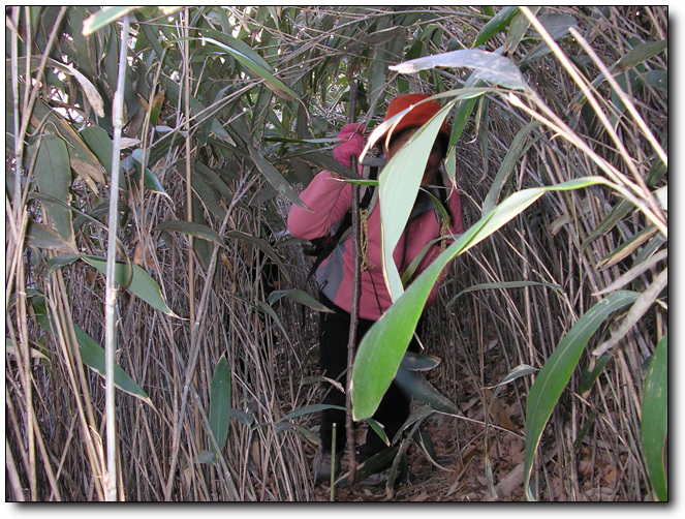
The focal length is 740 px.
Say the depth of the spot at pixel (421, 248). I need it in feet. 10.8
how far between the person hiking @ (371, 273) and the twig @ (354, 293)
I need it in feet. 1.7
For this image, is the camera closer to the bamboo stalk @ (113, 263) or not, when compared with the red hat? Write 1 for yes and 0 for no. 1
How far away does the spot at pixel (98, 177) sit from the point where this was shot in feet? 7.5
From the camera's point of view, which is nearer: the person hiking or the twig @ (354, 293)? twig
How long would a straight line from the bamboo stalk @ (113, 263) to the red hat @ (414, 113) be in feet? 5.1
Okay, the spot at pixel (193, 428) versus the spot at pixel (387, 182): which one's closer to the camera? spot at pixel (387, 182)
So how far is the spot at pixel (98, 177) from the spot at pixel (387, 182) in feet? 3.4
